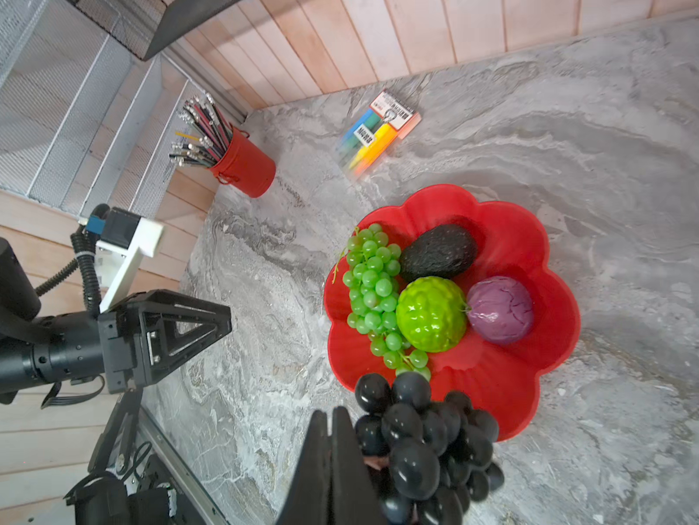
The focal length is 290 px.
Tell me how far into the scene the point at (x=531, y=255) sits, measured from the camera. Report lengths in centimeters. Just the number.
29.7

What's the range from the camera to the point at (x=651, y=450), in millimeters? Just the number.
252

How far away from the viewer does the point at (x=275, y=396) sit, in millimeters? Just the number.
451

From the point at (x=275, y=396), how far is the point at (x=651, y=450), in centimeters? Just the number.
41.0

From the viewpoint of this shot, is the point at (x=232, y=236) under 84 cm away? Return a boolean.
true

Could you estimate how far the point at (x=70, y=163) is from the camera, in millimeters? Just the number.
497

